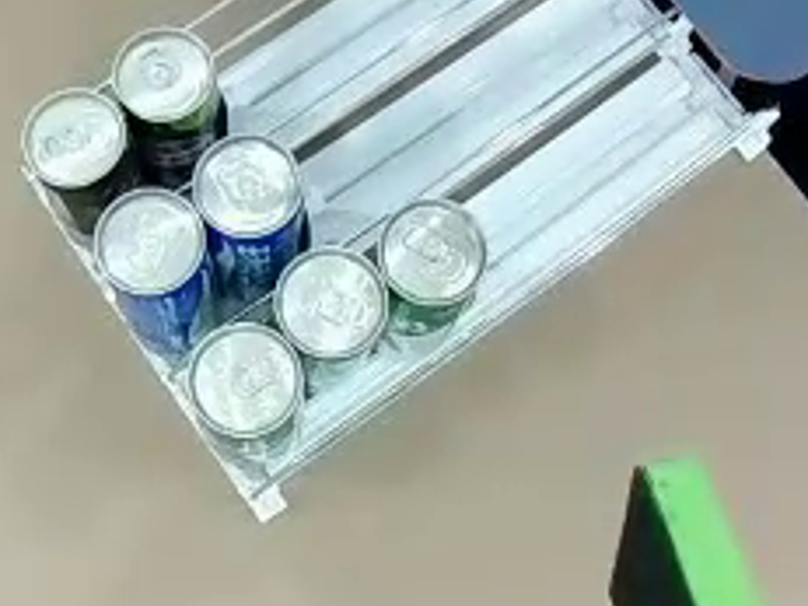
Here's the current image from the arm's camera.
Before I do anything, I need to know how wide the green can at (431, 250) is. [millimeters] 48 millimeters
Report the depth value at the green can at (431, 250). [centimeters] 57.6 centimeters
